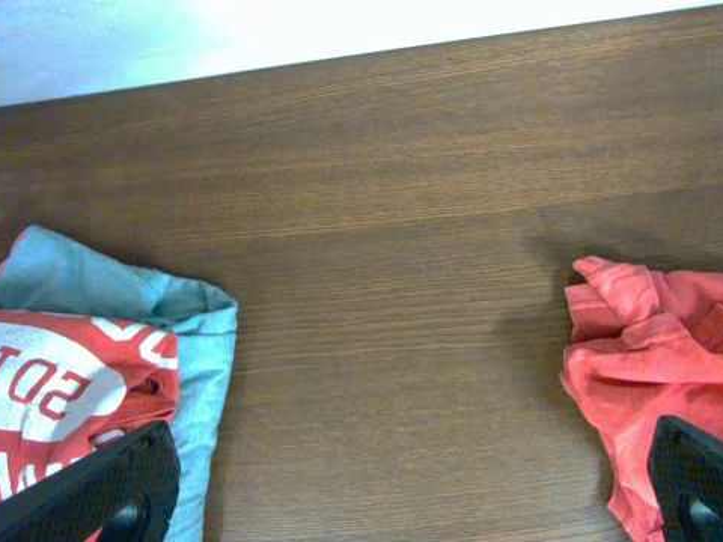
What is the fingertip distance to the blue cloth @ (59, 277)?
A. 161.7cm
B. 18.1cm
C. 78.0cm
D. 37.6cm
D
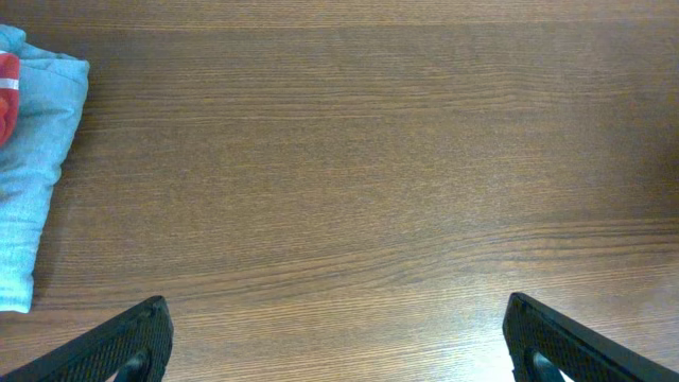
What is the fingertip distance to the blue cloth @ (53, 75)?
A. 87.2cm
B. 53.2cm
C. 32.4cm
C
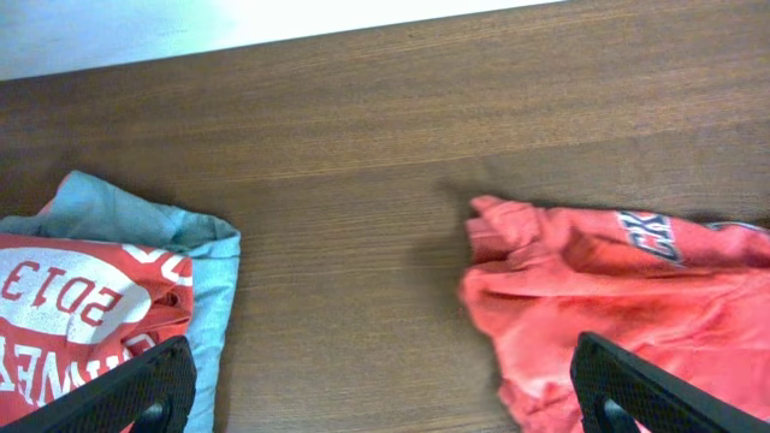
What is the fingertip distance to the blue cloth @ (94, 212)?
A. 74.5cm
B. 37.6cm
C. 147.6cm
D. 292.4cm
B
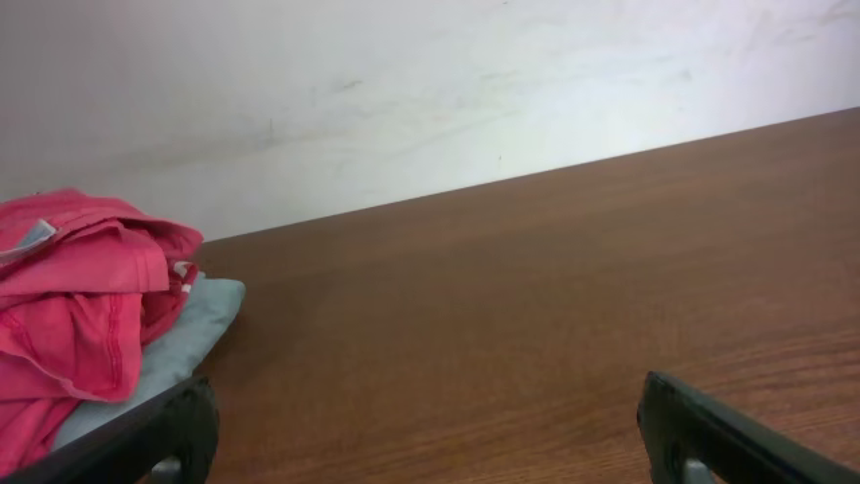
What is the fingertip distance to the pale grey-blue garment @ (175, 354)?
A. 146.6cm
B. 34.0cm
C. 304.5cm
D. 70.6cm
B
